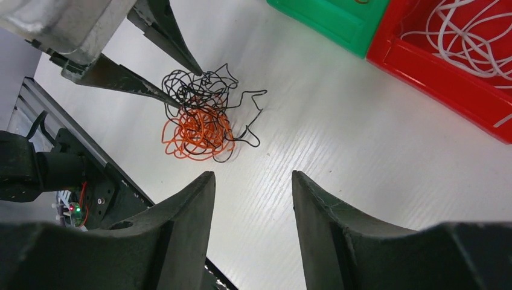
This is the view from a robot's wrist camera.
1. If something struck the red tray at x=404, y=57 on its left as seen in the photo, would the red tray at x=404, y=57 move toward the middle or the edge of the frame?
The edge
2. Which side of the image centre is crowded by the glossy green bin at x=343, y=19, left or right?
Right
